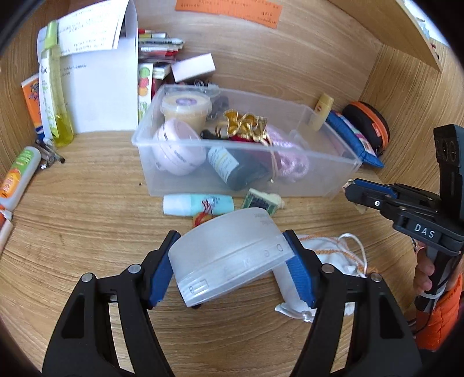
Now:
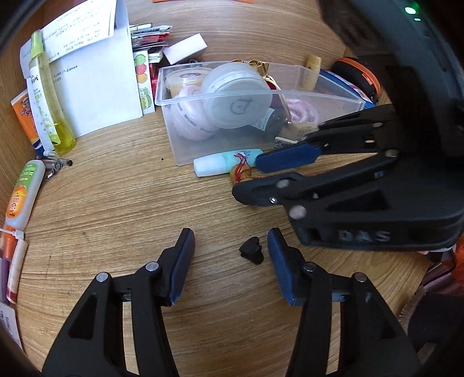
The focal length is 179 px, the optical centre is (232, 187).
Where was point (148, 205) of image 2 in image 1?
[116, 228]
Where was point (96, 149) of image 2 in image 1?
[88, 154]
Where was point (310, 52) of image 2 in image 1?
[324, 90]
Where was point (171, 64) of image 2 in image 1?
[175, 81]
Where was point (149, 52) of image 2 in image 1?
[155, 66]
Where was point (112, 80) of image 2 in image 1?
[114, 88]
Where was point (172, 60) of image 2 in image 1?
[177, 77]
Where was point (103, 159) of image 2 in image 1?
[91, 167]
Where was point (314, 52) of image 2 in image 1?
[328, 91]
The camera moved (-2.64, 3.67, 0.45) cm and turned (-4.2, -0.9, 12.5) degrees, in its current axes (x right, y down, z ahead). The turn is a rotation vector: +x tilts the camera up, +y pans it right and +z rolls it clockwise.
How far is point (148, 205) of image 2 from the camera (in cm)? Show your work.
Match in image 1: (116, 228)
Lens distortion: too large to triangulate
Estimated depth ≈ 14.4 cm
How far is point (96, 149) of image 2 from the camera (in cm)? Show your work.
Match in image 1: (88, 154)
Lens distortion: too large to triangulate
Estimated depth ≈ 19.3 cm
